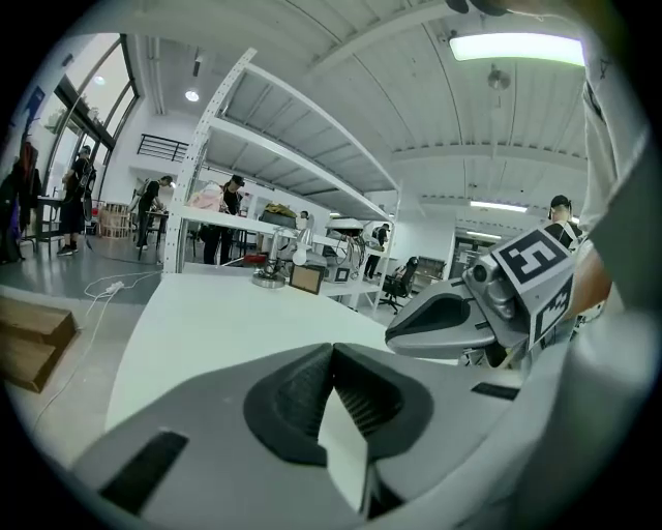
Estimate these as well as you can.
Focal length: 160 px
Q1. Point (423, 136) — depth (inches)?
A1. Approx. 69.4 in

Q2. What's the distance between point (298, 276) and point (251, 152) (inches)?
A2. Approx. 30.5 in

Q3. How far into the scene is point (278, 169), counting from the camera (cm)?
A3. Approx. 95.0 cm

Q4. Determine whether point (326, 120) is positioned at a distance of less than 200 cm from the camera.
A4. Yes

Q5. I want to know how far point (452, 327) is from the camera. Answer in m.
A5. Approx. 0.115 m

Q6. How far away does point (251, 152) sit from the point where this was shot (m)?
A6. Approx. 0.743 m

